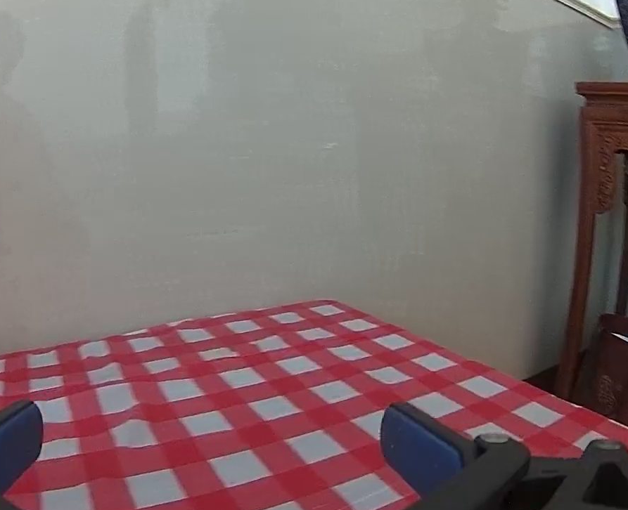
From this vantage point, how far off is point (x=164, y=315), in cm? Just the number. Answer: 58.3
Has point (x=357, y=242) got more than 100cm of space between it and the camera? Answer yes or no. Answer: no
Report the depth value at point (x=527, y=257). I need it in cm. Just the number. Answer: 93.9
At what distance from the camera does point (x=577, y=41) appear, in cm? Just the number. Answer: 98.2
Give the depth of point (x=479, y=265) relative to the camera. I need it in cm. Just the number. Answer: 86.3
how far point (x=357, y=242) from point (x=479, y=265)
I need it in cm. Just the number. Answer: 27.1
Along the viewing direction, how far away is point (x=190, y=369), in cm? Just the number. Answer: 45.6
